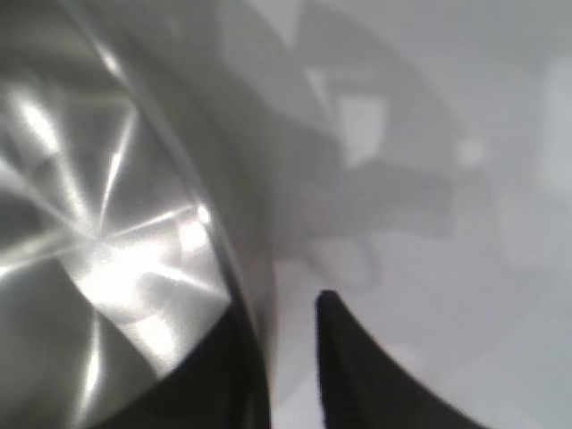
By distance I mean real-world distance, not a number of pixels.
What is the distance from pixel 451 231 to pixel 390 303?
0.130ft

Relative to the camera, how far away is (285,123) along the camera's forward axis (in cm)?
18.9

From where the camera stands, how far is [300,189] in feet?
0.63

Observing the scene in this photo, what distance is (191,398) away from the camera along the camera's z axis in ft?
0.24

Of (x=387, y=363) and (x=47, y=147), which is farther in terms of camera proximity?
(x=47, y=147)

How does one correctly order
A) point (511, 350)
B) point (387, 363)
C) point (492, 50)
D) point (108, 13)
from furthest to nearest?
point (108, 13) → point (511, 350) → point (492, 50) → point (387, 363)

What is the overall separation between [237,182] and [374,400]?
0.14m

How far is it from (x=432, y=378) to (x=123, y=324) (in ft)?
0.47

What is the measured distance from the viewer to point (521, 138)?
165 mm

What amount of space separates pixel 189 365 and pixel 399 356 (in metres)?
0.14

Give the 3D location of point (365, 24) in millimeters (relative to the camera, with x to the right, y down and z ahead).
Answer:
(28, -67, 172)

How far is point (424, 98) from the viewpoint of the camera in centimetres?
17.1

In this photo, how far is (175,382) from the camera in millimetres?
78

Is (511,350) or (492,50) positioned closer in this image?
(492,50)

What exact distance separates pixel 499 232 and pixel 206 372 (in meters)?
0.13

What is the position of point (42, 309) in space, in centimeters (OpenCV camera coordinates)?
(-12.2, 5.2, 23.0)

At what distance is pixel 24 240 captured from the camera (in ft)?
0.74

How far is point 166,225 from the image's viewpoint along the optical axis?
0.691ft

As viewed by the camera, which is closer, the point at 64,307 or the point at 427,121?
the point at 427,121

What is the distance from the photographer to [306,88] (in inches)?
7.23

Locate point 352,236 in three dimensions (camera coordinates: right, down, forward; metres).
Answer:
(0.026, 0.013, 0.190)

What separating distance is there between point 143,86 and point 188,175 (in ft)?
0.15

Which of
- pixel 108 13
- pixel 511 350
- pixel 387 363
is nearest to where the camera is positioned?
pixel 387 363
